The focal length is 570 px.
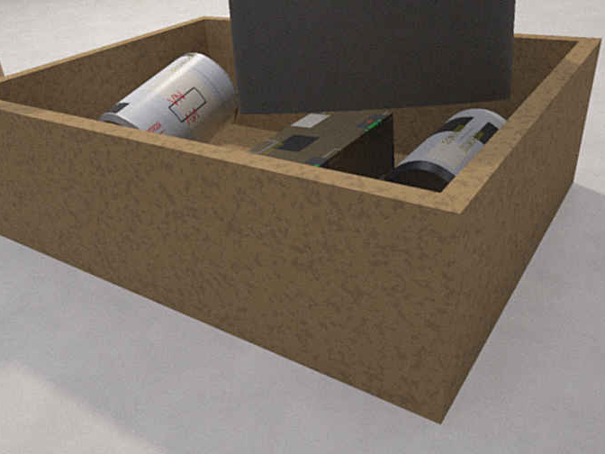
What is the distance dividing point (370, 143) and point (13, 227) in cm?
29.4

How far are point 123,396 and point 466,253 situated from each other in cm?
19.9

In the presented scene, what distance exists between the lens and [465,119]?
452mm

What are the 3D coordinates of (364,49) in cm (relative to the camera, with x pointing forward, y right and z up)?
(32.6, 3.5, 10.0)

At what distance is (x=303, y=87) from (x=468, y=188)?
0.454 ft

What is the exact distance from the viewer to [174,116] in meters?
0.462

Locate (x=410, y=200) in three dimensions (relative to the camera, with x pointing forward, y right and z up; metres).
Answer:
(0.237, 0.044, 0.011)

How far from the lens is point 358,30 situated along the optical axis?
32.3 cm

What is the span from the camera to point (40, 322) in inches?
14.73

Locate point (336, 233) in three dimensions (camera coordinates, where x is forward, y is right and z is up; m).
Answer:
(0.266, 0.016, -0.003)

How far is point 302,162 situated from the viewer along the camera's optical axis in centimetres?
39.5

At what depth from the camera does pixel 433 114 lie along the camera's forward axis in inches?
20.68

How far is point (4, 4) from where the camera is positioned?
67.73 inches

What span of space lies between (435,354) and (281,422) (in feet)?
0.285

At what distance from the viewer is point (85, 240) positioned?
0.400 m

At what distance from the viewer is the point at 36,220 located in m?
0.428

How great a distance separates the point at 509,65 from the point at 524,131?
10.1 cm
